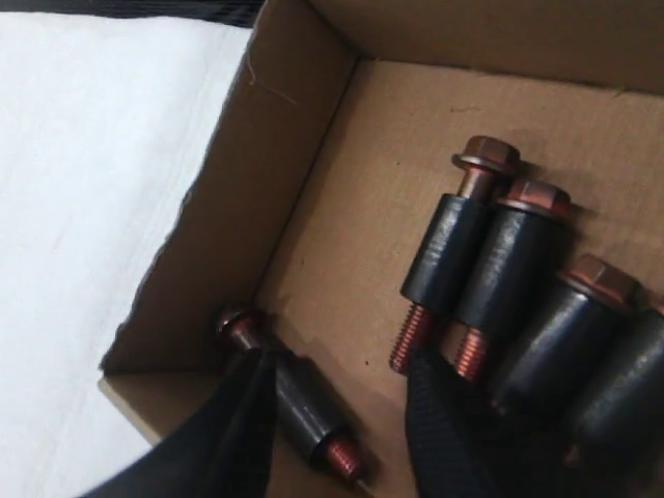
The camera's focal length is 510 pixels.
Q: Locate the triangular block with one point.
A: I'd need a view that shows the triangular block, and this one doesn't.
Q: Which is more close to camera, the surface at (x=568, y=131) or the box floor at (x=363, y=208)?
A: The surface at (x=568, y=131).
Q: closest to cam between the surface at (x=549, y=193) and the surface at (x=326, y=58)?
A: The surface at (x=549, y=193).
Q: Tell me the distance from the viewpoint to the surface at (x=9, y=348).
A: 29.5 centimetres.
